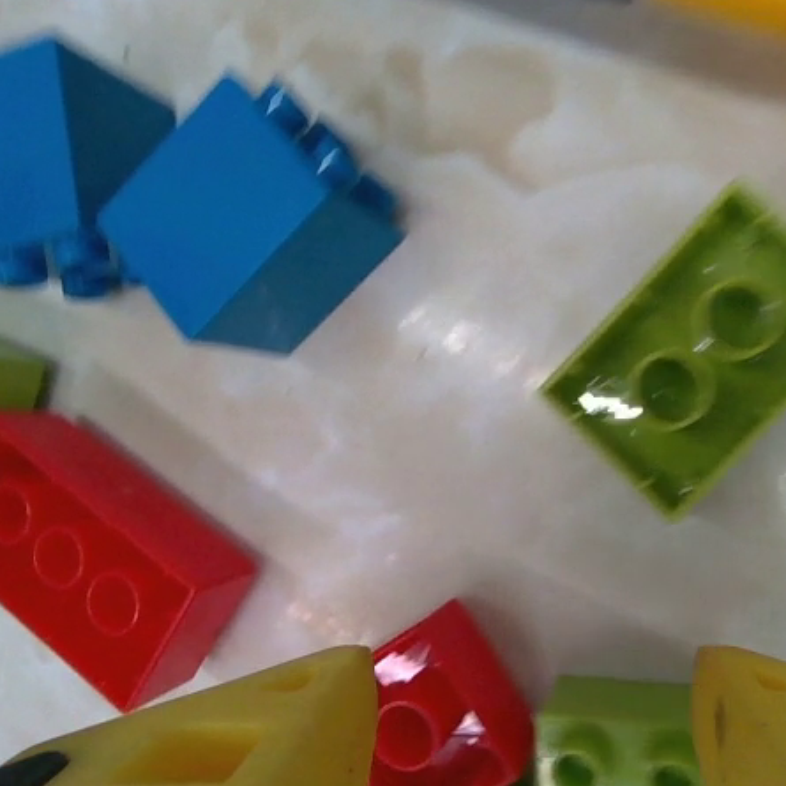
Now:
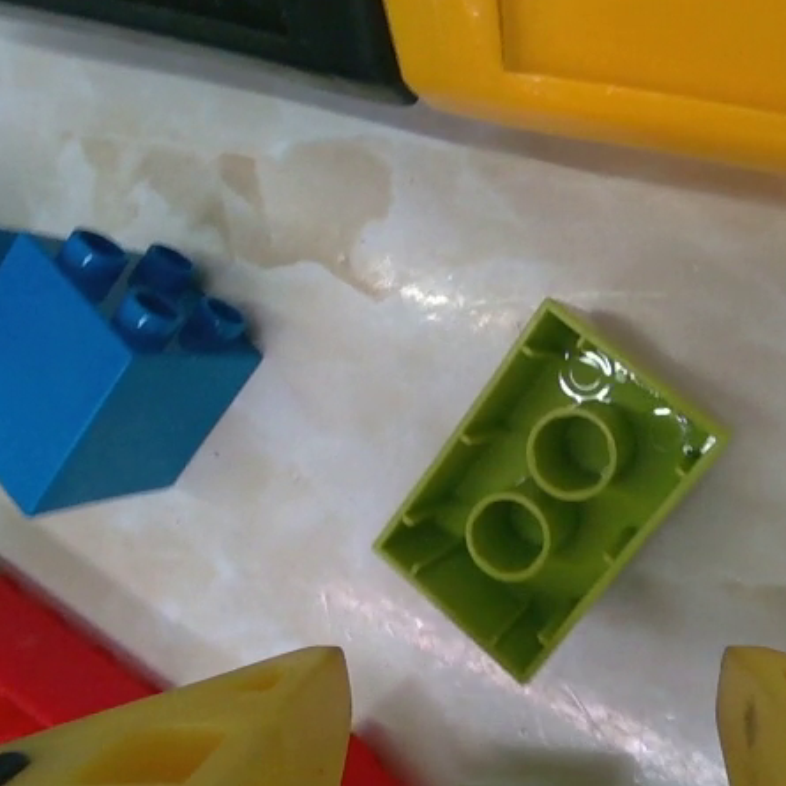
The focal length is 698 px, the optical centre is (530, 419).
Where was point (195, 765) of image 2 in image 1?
on the gripper
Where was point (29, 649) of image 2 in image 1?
[127, 496]
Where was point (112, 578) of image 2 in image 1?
[207, 443]
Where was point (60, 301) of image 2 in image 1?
[257, 137]
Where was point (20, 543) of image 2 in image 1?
[107, 402]
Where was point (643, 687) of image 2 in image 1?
[745, 566]
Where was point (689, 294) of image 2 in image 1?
out of view
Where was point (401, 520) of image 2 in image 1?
[568, 369]
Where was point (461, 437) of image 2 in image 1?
[636, 299]
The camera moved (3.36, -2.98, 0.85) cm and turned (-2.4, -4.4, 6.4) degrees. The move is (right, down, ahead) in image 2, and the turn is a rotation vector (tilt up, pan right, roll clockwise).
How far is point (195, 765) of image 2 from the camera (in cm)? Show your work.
Same point in image 1: it moves with the camera, so can't triangulate
Depth ≈ 7.1 cm
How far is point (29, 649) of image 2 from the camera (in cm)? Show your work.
Same point in image 1: (127, 496)
Lens distortion: too large to triangulate
Depth ≈ 14.5 cm
